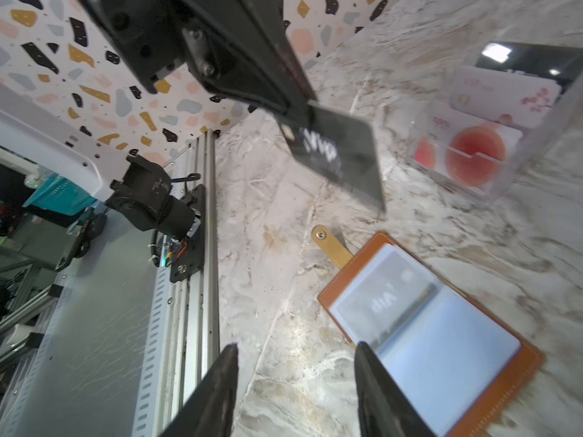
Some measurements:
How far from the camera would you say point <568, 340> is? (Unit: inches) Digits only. 6.7
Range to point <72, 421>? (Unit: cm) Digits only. 39.3
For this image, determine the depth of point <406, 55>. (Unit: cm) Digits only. 40.8
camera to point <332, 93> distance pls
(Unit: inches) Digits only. 18.3
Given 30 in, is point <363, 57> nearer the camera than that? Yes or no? Yes.
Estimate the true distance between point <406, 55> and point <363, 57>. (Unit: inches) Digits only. 3.5
